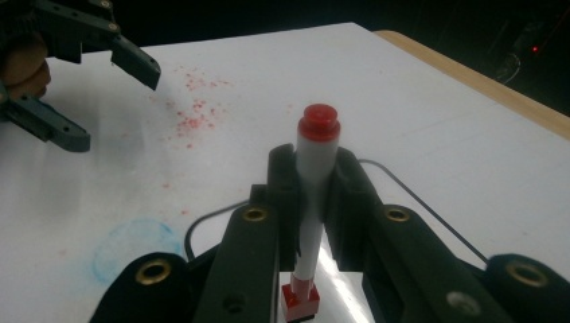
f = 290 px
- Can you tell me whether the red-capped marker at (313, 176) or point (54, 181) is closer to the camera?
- The red-capped marker at (313, 176).
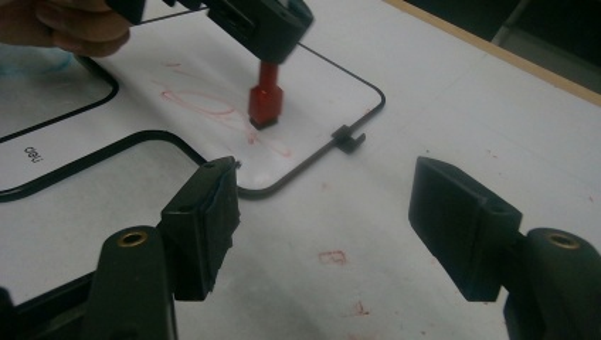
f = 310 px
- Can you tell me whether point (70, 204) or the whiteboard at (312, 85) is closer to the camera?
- Point (70, 204).
